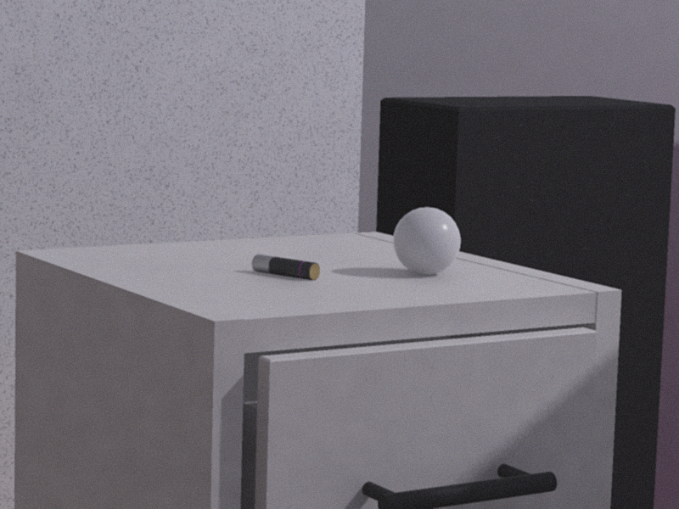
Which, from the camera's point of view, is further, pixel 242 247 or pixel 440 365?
pixel 242 247

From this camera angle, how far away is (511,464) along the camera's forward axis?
107.0 centimetres

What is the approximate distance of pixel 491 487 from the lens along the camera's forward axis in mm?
1020

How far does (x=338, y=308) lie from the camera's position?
1.023 metres

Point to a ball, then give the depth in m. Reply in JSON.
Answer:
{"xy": [426, 241], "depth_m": 1.126}

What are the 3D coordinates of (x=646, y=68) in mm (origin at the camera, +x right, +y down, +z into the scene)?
(503, -305, 3169)

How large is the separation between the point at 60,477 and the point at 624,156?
1.333m

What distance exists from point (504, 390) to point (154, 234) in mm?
868

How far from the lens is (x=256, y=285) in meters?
1.090

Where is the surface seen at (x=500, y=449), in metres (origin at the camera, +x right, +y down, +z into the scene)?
(0.089, 0.107, 1.064)

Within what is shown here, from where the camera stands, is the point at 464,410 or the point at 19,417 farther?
the point at 19,417

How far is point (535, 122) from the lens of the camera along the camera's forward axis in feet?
7.471

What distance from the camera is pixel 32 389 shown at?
1.179 metres

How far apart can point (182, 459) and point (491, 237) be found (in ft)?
4.231

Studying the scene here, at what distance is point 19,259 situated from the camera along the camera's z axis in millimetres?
1187

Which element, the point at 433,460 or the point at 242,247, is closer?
the point at 433,460

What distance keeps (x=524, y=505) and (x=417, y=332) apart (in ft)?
0.402

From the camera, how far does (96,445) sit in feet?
3.617
